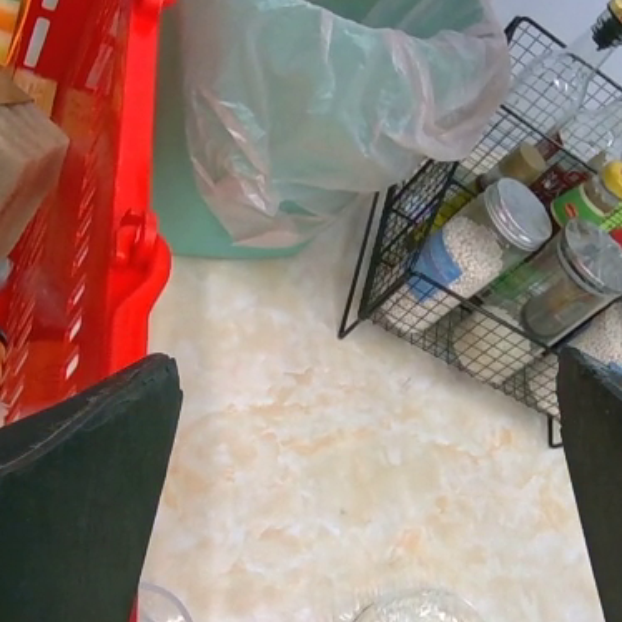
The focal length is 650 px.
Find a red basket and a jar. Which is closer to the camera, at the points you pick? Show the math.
Red basket: pixel (92, 258), depth ~ 24.7 cm
Jar: pixel (579, 273), depth ~ 47.9 cm
Comparison: 24.7 < 47.9
Answer: red basket
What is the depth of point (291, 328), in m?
0.55
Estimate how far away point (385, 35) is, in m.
0.35
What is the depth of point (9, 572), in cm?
7.9
